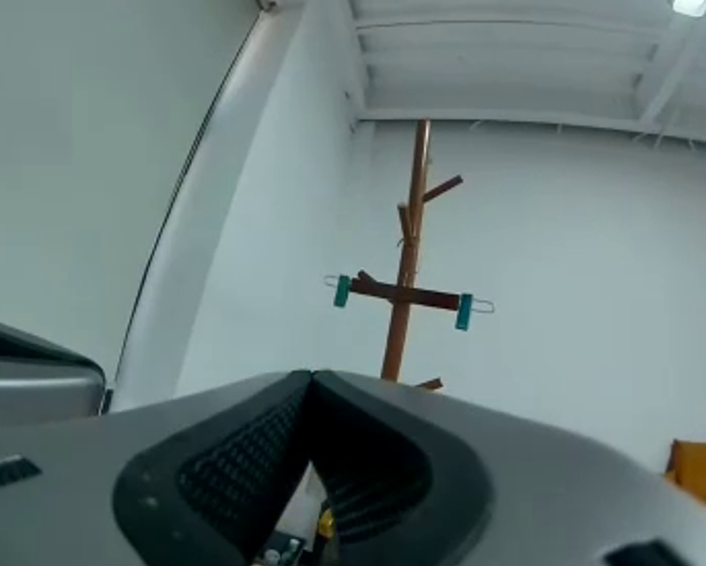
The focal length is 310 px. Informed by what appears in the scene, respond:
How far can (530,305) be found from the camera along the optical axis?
1.606 m

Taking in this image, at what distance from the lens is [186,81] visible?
0.814 m

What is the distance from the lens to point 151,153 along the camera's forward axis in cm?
76.6

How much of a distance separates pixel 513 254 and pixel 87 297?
1906mm

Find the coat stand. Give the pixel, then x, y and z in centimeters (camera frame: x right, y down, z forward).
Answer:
(418, 227), at (13.3, -10.8, 61.3)

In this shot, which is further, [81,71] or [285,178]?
[285,178]

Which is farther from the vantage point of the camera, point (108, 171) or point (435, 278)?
point (435, 278)

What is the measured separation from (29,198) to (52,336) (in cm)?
34.3

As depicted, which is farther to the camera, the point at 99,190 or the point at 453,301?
the point at 99,190

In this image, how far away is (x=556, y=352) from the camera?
152.4cm

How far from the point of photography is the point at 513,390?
153.7 cm

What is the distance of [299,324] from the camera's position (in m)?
1.552

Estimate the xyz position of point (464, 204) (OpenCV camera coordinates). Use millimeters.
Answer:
(678, -453, 1807)

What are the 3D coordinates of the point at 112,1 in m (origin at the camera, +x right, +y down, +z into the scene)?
(-0.636, -0.735, 0.464)

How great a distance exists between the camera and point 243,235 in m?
0.952

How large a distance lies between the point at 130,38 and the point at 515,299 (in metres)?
1.992

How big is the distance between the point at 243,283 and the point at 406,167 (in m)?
1.417

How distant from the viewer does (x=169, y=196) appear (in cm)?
88.0
